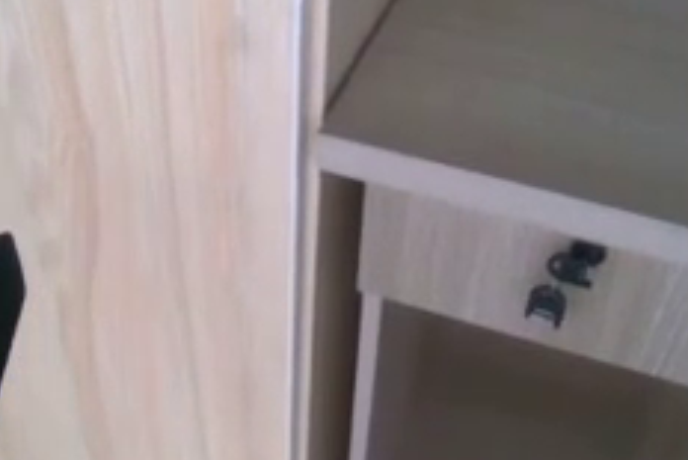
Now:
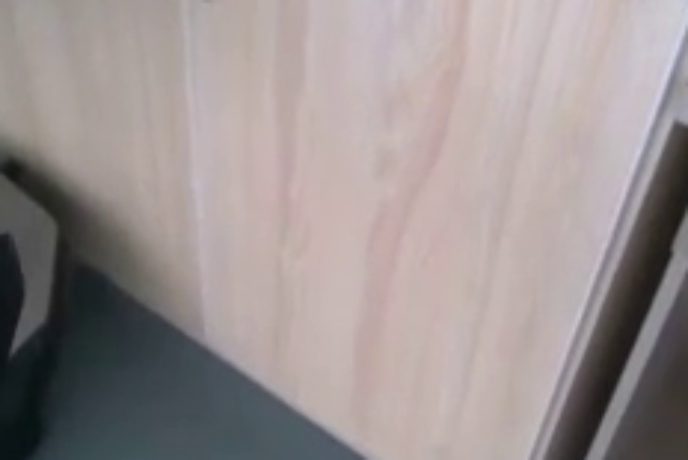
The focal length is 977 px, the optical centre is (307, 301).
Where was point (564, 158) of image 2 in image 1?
[224, 221]
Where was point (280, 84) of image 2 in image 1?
out of view
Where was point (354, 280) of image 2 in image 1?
[62, 373]
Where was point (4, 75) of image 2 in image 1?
out of view
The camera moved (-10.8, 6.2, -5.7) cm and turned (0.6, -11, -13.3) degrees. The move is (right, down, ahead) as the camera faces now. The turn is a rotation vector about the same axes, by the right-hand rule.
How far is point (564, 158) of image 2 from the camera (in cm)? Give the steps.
In image 1: (224, 221)
Lens distortion: small
Corrected for the turn = (224, 221) rotated by (-0.6, 11, 13.3) degrees = (430, 236)
Disparity in x = 430 − 564 = -134 px
Pixels from centre = 430 − 307 = 123 px
Depth = (focal length × move right − pixels from centre × move ahead) ÷ disparity = (977 × (-10.8) − 123 × (-5.7)) ÷ (-134) = (-10551.6 − (-701.1)) ÷ (-134) = -9850.5 ÷ (-134) = 73.5 cm
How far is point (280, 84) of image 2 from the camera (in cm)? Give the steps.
In image 1: out of view, so can't triangulate
Estimated depth ≈ 86.1 cm
